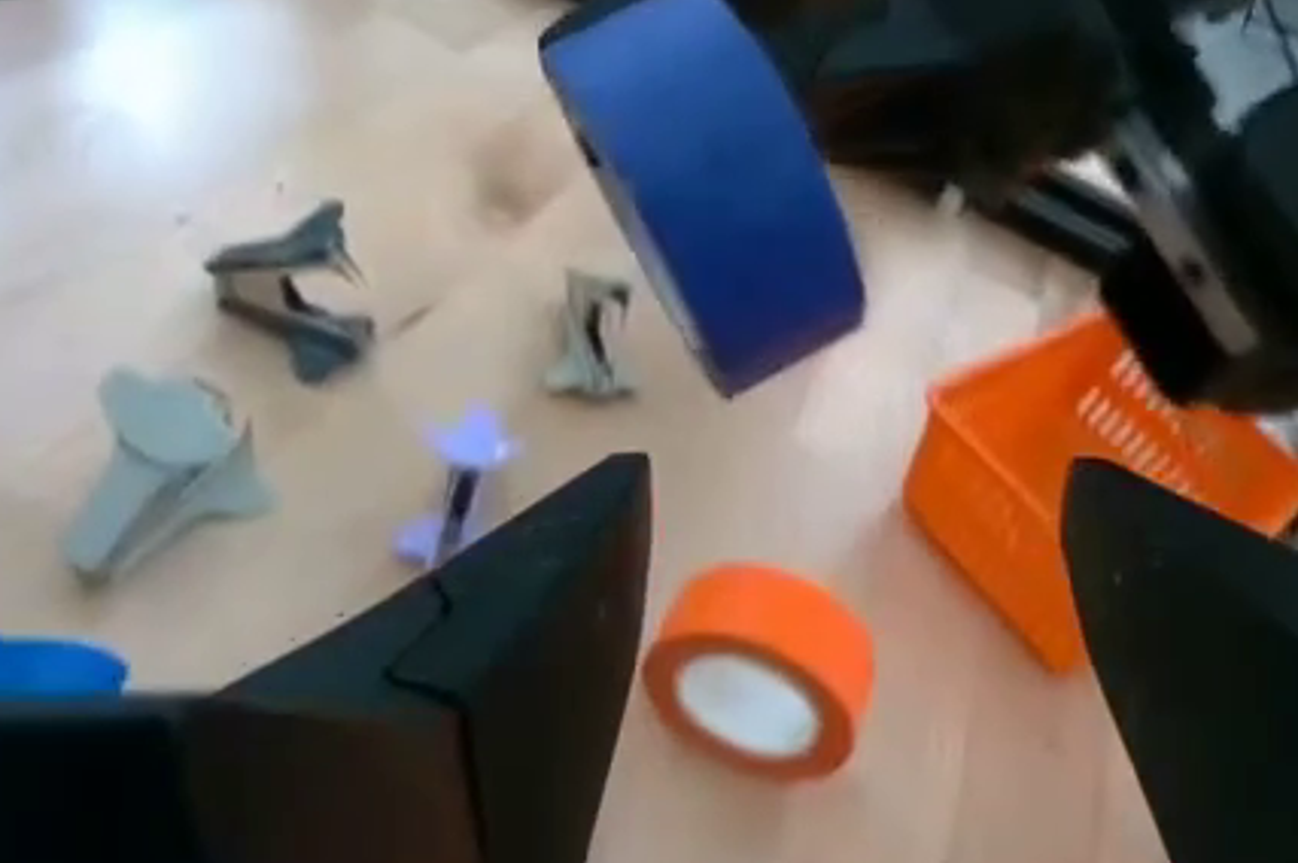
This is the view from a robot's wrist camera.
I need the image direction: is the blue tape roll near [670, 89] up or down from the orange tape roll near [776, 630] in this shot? up
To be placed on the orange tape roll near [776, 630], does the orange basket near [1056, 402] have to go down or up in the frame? down
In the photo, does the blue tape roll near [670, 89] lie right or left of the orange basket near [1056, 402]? left
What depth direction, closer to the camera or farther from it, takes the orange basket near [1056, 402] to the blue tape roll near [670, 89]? closer
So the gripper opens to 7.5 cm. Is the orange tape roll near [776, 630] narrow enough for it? yes
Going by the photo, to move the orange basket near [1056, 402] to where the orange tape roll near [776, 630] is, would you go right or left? left
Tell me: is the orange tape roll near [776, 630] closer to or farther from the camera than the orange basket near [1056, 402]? closer
